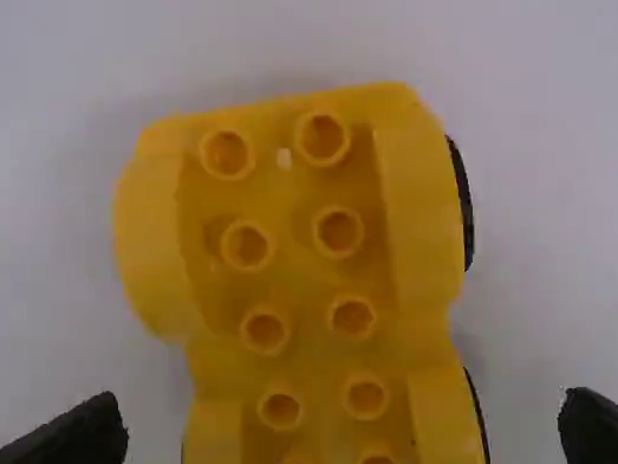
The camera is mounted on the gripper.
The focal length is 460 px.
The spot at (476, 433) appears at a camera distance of 0.081 meters.
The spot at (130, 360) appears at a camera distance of 0.116 meters.
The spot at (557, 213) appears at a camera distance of 0.101 meters.
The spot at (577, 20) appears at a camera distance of 0.093 meters.
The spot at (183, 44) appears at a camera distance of 0.100 meters.
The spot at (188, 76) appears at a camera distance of 0.101 meters.
